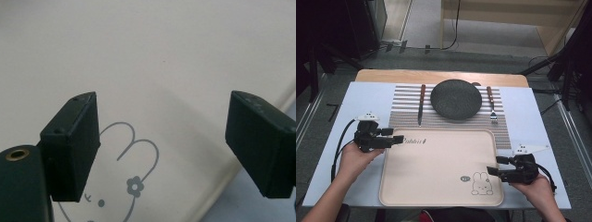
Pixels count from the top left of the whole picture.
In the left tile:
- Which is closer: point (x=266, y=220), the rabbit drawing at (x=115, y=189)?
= point (x=266, y=220)
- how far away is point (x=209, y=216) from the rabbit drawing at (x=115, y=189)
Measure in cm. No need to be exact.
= 6
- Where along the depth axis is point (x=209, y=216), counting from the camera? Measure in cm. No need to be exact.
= 12
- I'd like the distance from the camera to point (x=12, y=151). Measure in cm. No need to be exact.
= 7
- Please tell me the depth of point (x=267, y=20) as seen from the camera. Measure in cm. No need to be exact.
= 16
